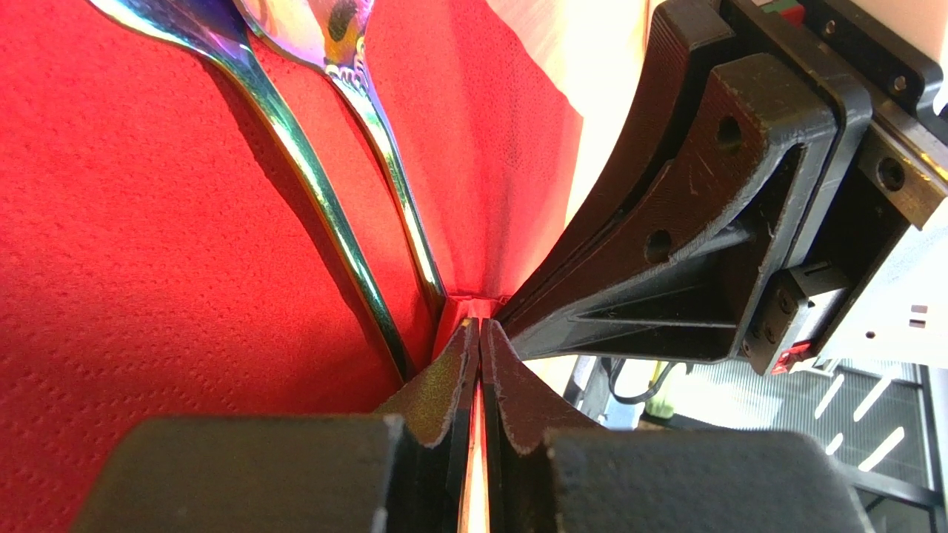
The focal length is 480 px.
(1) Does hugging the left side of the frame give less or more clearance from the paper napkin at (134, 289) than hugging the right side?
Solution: Less.
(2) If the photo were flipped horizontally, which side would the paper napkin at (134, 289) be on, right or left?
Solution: Right.
